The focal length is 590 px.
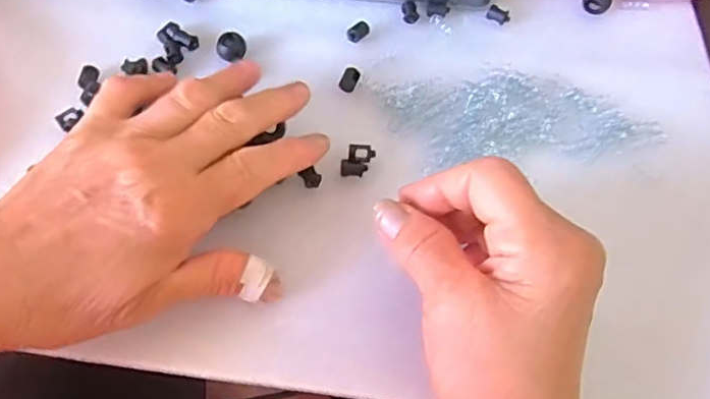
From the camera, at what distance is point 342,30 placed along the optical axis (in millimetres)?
378

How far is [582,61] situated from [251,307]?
0.823 ft

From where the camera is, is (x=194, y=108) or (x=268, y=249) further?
(x=268, y=249)

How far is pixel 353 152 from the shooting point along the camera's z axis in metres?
0.325

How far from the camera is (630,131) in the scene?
340 millimetres

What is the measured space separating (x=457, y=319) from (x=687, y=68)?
0.258 m

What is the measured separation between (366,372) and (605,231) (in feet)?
0.466

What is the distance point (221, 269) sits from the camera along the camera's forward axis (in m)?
0.264

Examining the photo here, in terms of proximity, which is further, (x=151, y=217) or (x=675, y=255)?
(x=675, y=255)

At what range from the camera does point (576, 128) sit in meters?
0.343

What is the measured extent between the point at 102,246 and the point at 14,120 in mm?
152

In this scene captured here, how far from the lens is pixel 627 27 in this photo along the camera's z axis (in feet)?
1.278

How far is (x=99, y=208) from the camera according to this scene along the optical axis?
0.235 metres

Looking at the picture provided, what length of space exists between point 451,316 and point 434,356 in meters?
0.020

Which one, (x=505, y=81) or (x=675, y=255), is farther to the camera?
(x=505, y=81)

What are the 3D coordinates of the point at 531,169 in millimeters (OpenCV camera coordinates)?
(96, -16, 326)

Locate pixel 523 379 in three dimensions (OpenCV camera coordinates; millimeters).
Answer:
(57, 62, 206)

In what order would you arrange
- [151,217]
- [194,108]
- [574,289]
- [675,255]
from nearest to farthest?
[574,289], [151,217], [194,108], [675,255]

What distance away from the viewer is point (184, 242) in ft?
0.803

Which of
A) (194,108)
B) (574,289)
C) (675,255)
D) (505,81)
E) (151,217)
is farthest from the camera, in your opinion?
(505,81)

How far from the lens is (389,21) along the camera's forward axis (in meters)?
0.385

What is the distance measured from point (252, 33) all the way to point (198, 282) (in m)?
0.187

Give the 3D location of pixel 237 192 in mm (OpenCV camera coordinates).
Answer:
(-52, -3, 263)
